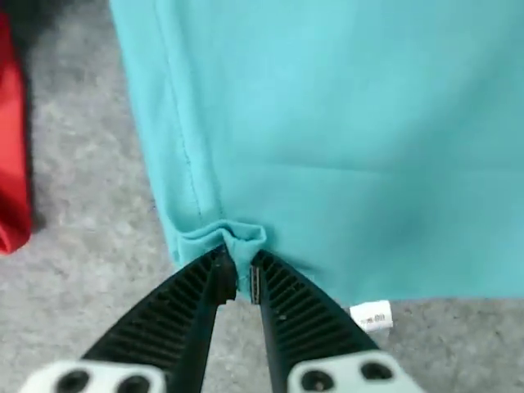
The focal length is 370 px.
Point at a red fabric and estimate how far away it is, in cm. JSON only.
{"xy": [15, 210], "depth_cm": 12.9}
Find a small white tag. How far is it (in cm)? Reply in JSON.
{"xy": [372, 315], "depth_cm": 14.8}
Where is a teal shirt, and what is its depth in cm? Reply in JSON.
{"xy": [342, 137], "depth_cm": 12.0}
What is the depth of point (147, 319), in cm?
9.1
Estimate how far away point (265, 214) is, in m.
0.130
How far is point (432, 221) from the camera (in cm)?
12.9
